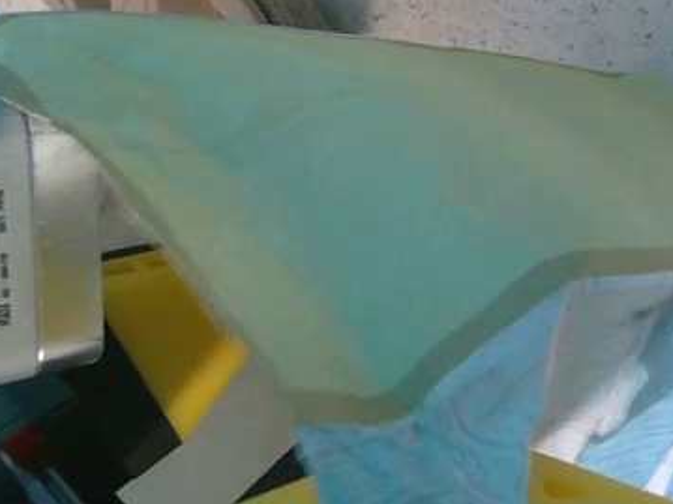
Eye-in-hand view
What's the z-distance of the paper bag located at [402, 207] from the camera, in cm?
I'd estimate 8 centimeters.
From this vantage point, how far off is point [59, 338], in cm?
The depth is 12 centimeters.
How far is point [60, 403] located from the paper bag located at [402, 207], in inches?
My estimate is 4 inches.
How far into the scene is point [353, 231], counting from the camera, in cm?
Estimated at 8 centimeters.
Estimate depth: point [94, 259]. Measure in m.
About 0.12 meters.
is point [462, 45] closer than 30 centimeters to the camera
no
